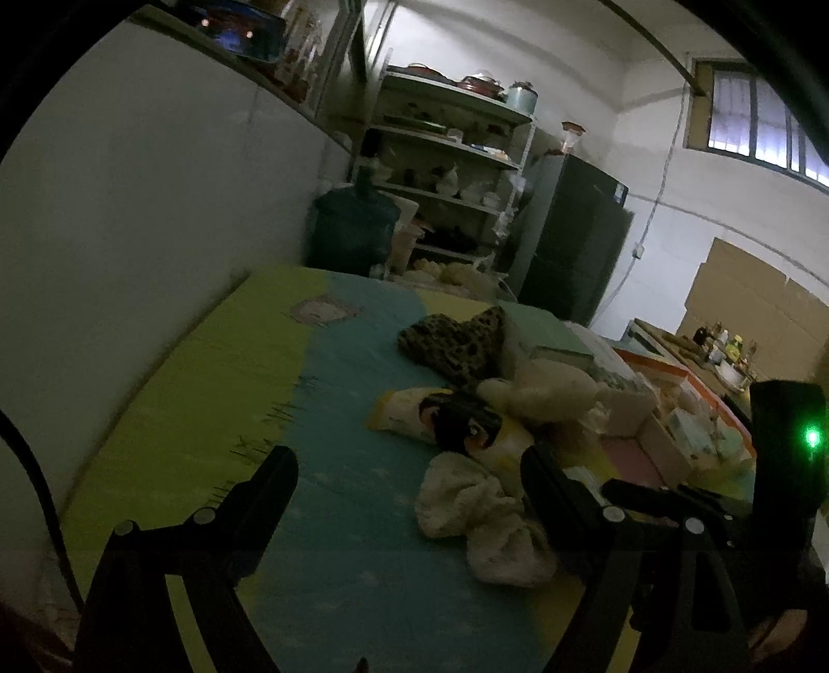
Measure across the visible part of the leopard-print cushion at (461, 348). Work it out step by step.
True size ≈ 8.6 cm
Endpoints: (407, 356), (502, 343)
Apparent size = √((502 − 407)² + (356 − 343)²) = 96 px
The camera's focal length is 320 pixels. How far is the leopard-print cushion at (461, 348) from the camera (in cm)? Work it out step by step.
Distance = focal length × true size ÷ apparent size = 320 × 8.6 ÷ 96 = 28.7 cm
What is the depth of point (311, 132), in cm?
55.3
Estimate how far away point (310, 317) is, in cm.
31.9
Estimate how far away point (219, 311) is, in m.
0.29
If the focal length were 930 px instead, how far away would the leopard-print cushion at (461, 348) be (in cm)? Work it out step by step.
Distance = focal length × true size ÷ apparent size = 930 × 8.6 ÷ 96 = 83.3 cm
